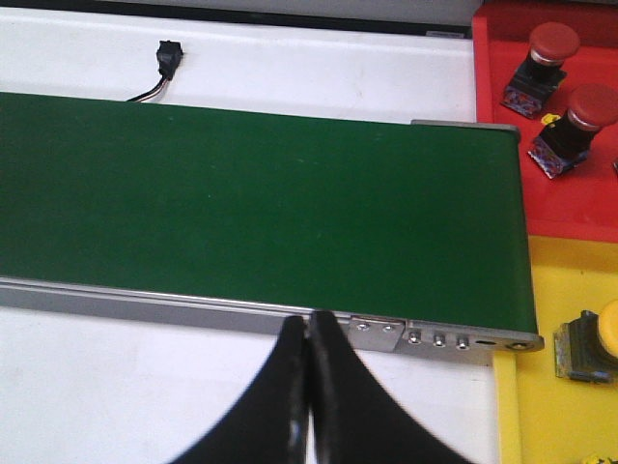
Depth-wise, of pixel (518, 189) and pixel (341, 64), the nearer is pixel (518, 189).
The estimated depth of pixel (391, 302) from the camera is 11in.
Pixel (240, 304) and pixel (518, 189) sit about 8in from each other.
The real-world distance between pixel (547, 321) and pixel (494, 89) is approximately 9in.
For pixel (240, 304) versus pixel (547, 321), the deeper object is pixel (547, 321).
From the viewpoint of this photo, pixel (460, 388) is 13in away.
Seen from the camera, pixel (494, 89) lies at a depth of 18in.
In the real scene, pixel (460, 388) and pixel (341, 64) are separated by 13in, point to point.
